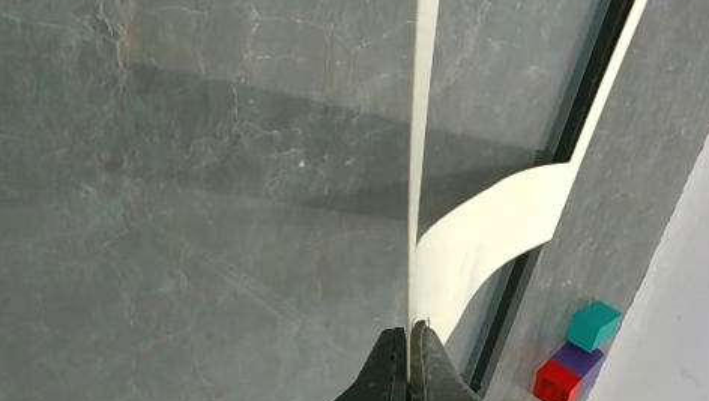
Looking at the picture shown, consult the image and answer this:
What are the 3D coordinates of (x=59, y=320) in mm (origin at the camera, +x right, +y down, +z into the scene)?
(-84, 35, 191)

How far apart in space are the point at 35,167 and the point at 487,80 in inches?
7.58

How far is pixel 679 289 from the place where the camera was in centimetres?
63.9

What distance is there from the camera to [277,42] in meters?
0.207

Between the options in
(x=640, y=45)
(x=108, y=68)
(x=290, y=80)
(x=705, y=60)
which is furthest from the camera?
(x=705, y=60)

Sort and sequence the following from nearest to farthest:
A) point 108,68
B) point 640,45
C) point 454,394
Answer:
point 454,394
point 108,68
point 640,45

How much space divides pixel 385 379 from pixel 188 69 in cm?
11.8

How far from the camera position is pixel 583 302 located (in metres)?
0.529

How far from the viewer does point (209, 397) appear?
247 millimetres

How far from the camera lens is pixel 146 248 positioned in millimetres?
202

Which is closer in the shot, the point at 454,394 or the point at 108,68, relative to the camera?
the point at 454,394

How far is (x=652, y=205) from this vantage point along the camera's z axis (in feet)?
1.841

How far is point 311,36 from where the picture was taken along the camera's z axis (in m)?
0.215

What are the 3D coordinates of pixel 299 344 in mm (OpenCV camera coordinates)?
(-23, 61, 274)

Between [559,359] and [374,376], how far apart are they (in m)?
0.466

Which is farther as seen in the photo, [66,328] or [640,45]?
[640,45]

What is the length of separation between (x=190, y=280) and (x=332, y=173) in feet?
0.214

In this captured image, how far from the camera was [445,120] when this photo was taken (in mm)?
284

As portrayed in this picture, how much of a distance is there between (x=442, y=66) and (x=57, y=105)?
150mm

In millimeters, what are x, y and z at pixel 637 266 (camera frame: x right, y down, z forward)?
(276, 64, 606)

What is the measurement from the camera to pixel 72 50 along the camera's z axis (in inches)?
6.54

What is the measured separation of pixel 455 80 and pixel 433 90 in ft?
0.049

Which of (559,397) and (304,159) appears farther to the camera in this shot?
(559,397)
